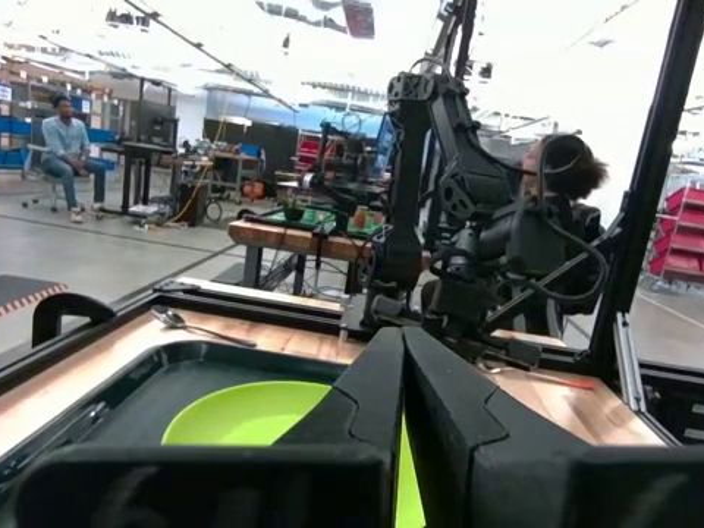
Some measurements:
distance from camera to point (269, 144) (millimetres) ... 5471
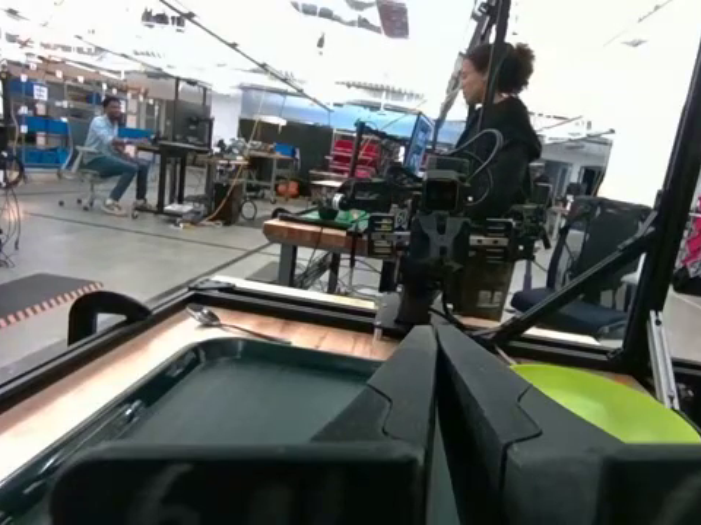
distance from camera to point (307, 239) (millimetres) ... 1848
